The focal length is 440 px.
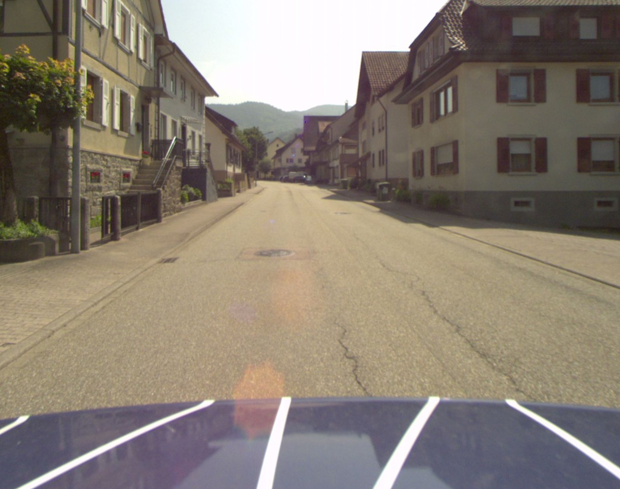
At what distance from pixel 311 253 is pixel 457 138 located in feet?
42.6

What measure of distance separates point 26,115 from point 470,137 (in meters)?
16.9

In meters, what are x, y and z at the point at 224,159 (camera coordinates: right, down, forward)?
(-7.41, -7.24, 36.12)

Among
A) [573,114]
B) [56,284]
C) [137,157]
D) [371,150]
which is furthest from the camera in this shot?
[371,150]

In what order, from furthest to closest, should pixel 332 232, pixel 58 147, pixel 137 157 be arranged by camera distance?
pixel 137 157, pixel 332 232, pixel 58 147

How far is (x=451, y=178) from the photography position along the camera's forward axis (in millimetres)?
20550

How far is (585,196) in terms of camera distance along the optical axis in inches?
756

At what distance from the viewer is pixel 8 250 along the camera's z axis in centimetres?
703

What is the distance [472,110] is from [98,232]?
608 inches

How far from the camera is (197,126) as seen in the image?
25.0m

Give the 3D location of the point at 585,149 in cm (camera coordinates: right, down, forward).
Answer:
(1167, -413, 1893)

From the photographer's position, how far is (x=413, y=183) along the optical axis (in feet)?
89.0

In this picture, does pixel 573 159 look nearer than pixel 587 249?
No

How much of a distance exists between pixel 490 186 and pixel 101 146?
607 inches

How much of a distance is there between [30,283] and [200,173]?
16.1 m

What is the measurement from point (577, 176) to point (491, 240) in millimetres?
10569

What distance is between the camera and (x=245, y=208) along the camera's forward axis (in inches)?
885

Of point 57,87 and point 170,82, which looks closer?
point 57,87

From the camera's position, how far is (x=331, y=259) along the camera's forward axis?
28.4 ft

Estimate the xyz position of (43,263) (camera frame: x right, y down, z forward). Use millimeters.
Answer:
(-4677, 317, 7534)

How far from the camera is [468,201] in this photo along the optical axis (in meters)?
19.0

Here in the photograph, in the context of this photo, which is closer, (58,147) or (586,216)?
(58,147)

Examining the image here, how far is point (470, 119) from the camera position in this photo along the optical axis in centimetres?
1854
